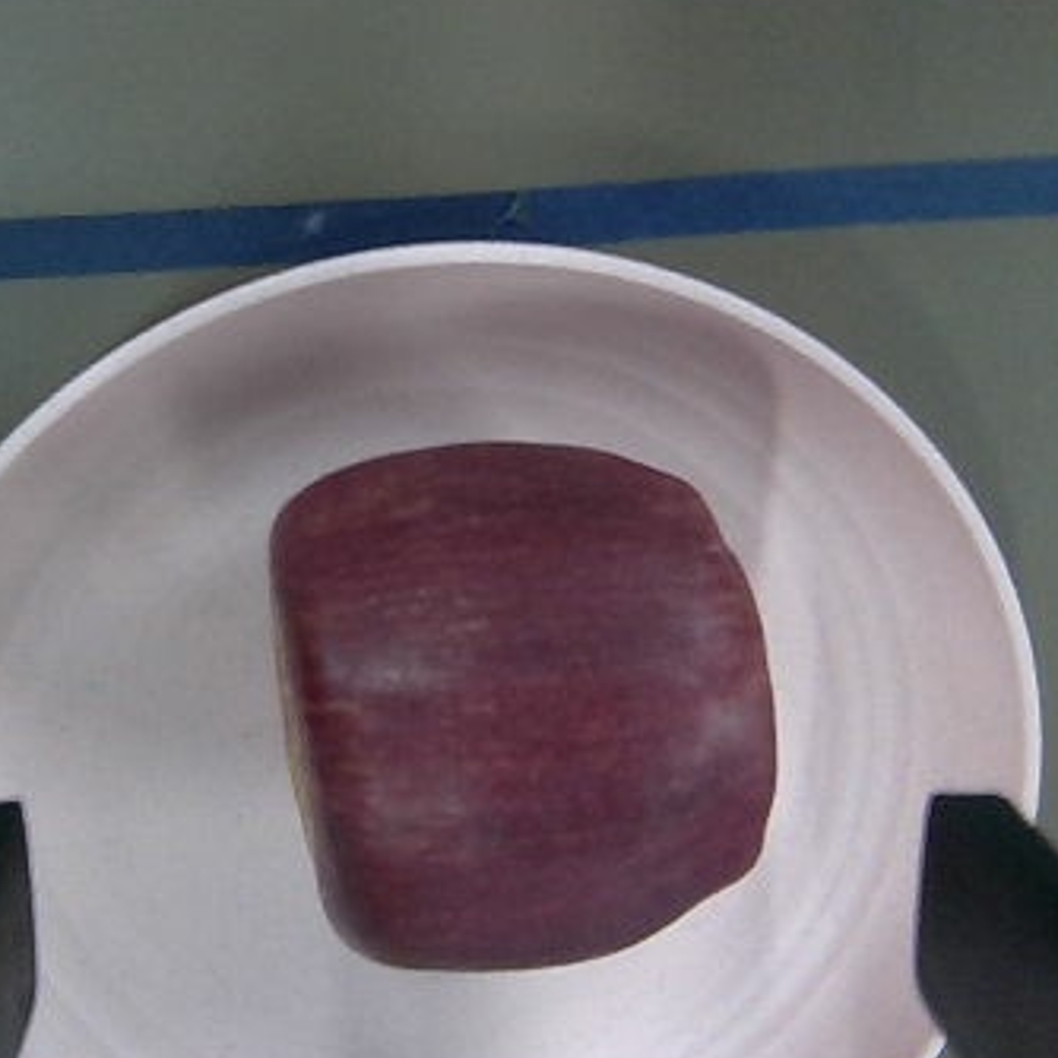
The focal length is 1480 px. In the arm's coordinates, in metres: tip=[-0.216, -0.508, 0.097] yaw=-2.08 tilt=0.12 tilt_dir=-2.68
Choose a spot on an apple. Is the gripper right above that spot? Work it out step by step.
Apple: at (521, 704)
Going straight down, the gripper lands at: (441, 740)
Offset right in the picture ≈ 0.011 m
Offset up in the picture ≈ 0.004 m
Picture right, in the arm's axes = (cos(yaw), sin(yaw)) = (cos(-2.08), sin(-2.08)) = (-0.487, -0.873)
Picture up, in the arm's axes = (-sin(yaw), cos(yaw)) = (0.873, -0.487)
Move = offset right * picture right + offset up * picture up = 0.011 * (-0.487, -0.873) + 0.004 * (0.873, -0.487) = (-0.002, -0.012) m
New position = tip + move = (-0.216, -0.508) + (-0.002, -0.012) = (-0.218, -0.520) m
Distance to move = sqrt((-0.002)^2 + (-0.012)^2) = 0.012 m
Lined up (within 0.02 m)? 0.012 < 0.02, so yes
